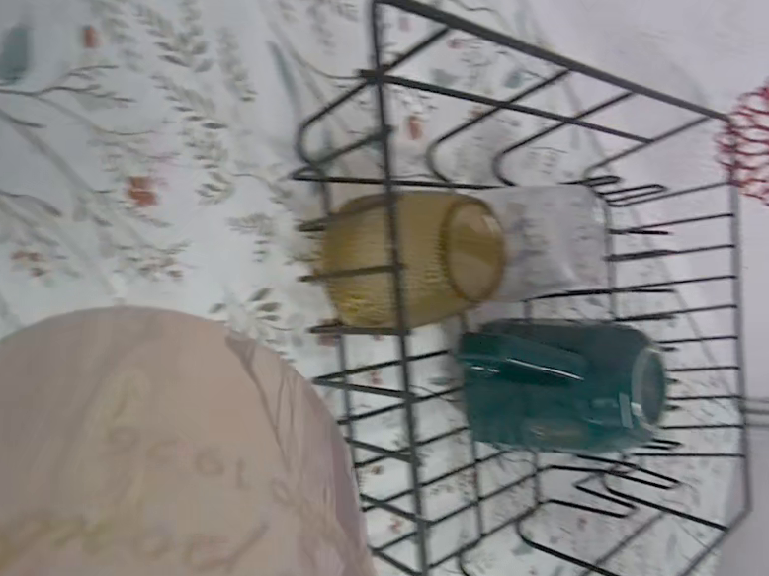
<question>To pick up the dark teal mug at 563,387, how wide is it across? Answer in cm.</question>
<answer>7.3 centimeters</answer>
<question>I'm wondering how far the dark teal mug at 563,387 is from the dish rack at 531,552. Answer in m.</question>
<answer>0.182 meters</answer>
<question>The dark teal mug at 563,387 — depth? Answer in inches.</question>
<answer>15.0 inches</answer>
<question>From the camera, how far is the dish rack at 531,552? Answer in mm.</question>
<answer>514 millimeters</answer>
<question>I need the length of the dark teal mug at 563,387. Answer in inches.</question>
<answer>4.8 inches</answer>
